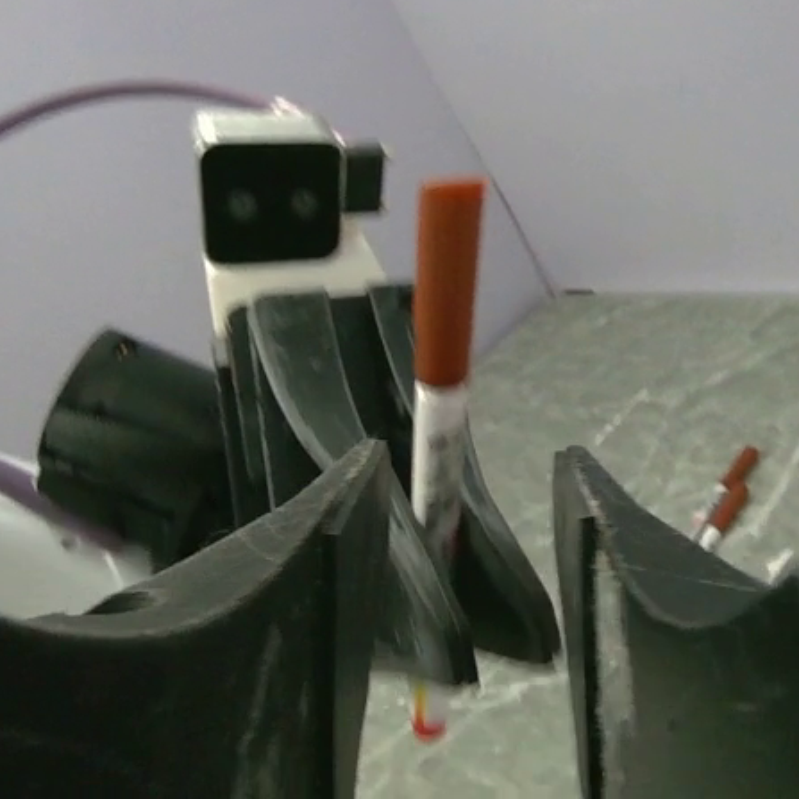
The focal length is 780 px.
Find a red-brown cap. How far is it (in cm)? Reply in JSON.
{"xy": [449, 213], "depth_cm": 13.7}
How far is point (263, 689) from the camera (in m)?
0.072
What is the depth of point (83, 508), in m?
0.281
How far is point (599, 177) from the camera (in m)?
0.847
